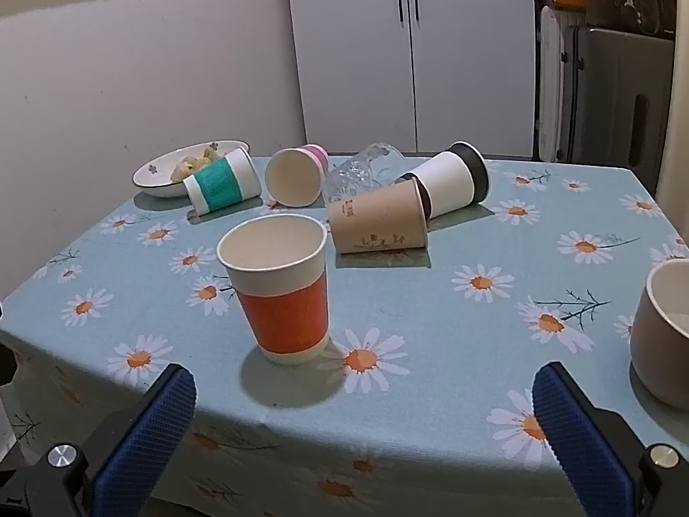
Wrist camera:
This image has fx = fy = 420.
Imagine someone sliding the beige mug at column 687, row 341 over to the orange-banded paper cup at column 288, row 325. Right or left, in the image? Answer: Left
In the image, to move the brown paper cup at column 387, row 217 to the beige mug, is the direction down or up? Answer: Down
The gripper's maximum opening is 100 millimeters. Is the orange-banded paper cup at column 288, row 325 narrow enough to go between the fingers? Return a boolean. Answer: True
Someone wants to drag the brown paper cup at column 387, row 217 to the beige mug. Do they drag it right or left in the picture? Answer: Right
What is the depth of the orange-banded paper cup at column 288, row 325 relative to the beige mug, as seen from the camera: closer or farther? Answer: Farther
